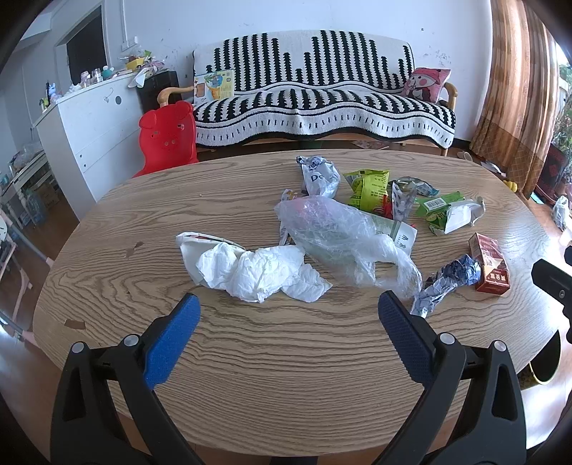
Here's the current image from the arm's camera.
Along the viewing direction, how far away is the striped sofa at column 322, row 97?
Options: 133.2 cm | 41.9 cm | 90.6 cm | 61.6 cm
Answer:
90.6 cm
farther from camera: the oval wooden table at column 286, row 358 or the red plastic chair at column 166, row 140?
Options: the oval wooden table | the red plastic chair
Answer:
the red plastic chair
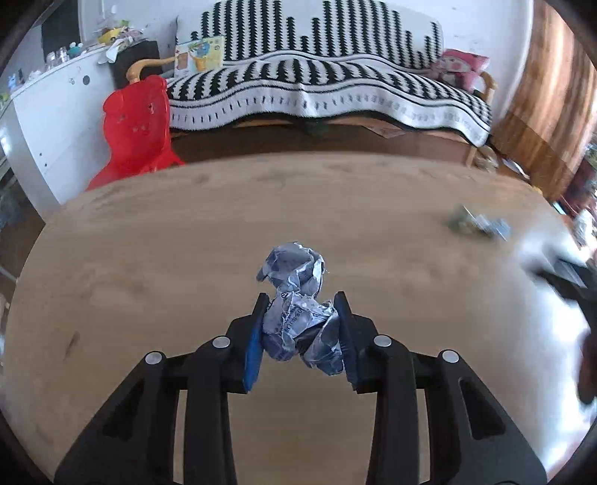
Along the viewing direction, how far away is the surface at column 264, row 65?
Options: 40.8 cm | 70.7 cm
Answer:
70.7 cm
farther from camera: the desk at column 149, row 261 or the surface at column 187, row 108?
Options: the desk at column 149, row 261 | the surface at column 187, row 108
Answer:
the surface at column 187, row 108
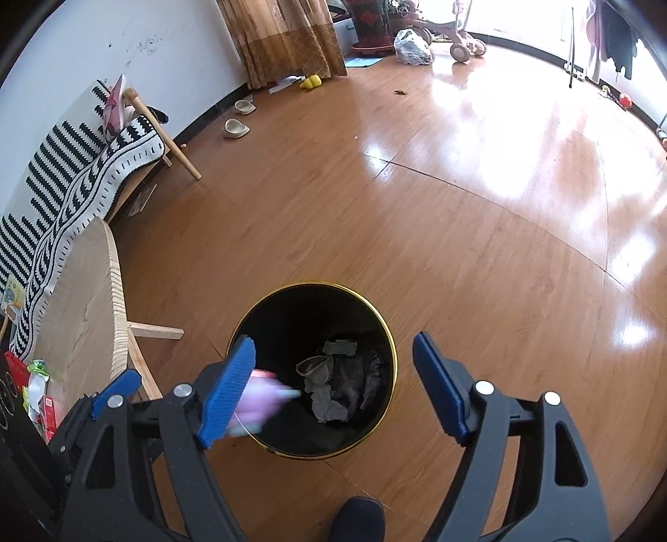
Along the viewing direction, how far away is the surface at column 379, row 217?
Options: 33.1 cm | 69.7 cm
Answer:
69.7 cm
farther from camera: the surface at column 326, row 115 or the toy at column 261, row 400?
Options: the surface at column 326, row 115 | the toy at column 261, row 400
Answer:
the surface at column 326, row 115
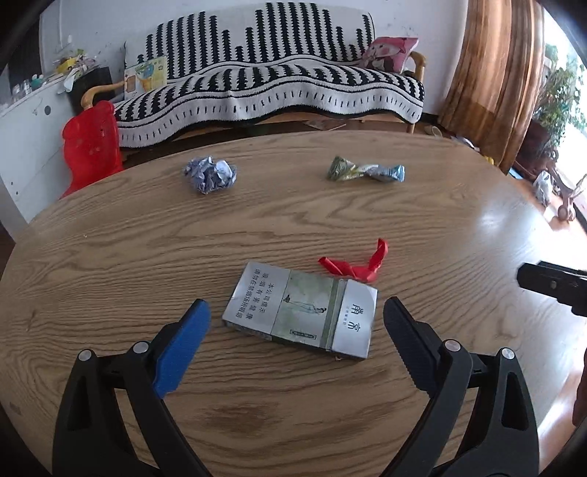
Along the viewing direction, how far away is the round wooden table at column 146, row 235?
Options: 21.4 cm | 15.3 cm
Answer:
21.4 cm
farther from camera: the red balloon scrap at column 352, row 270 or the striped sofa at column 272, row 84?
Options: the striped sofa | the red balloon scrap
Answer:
the striped sofa
